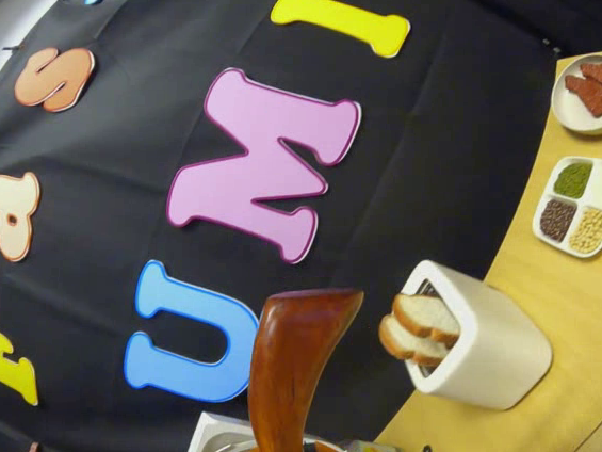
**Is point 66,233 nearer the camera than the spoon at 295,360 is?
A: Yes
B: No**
B

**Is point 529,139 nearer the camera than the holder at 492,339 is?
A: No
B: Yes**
A

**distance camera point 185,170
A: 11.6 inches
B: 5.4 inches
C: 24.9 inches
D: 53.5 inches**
C

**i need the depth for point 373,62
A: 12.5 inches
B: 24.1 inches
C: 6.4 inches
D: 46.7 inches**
B

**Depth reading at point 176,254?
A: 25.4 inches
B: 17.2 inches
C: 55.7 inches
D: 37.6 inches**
A

